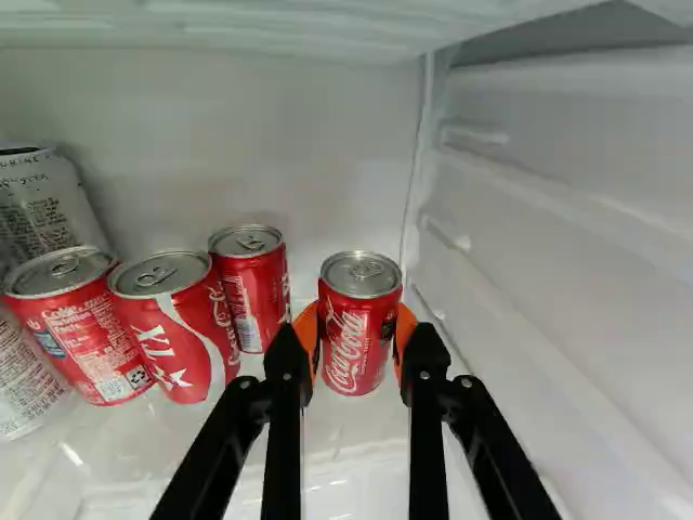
1. Compute the depth of the fridge @ 496,145 in camera coordinates. Report lengths in metres. Format: JSON
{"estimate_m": 0.186}
2. What's the range from the camera to the small red can @ 249,254 (metres)? Format: JSON
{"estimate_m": 0.185}
3. please estimate depth for the red soda can @ 171,308
Report lengths in metres. Format: JSON
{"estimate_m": 0.145}
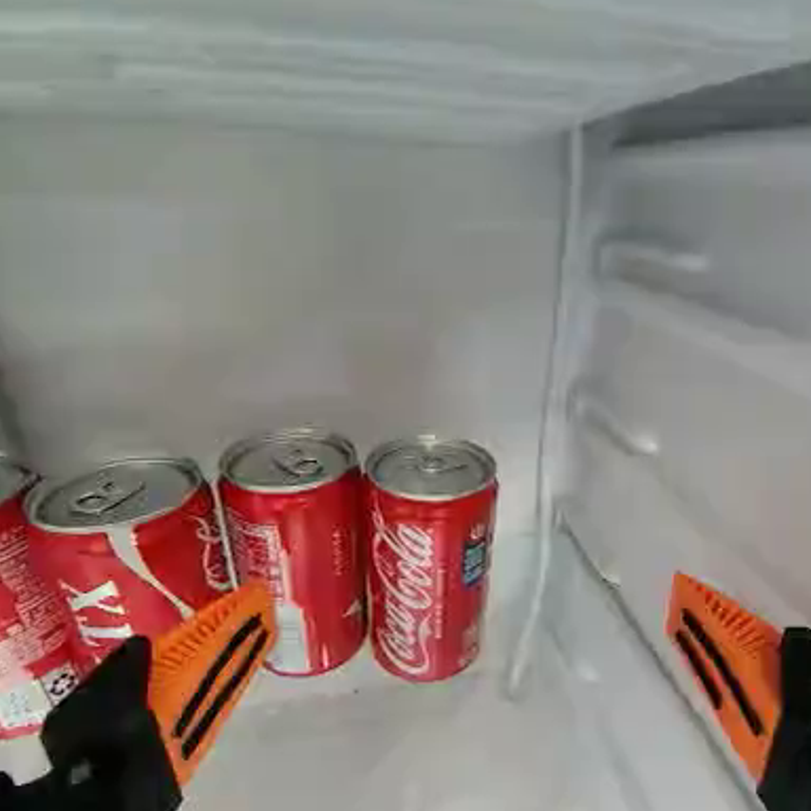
4. Compute the depth of the small red can @ 431,486 in camera coordinates. Report lengths in metres. Format: JSON
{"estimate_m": 0.198}
